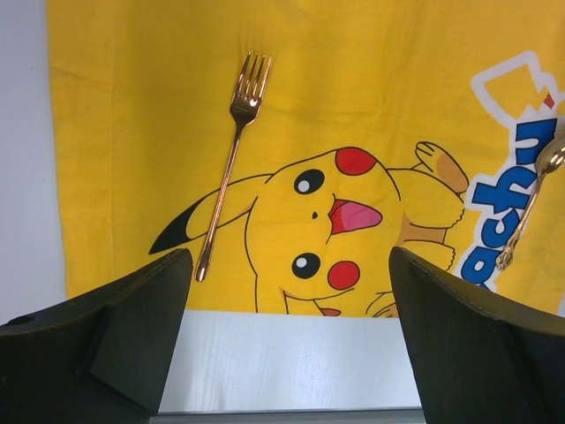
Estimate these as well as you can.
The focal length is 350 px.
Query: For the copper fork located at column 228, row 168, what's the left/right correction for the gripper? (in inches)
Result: Approximately 2.1 in left.
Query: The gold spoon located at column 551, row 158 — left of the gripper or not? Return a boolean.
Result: false
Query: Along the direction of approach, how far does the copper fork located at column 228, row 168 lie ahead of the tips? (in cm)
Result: Around 14.2 cm to go.
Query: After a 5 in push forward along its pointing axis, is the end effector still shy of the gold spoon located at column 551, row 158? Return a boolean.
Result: true
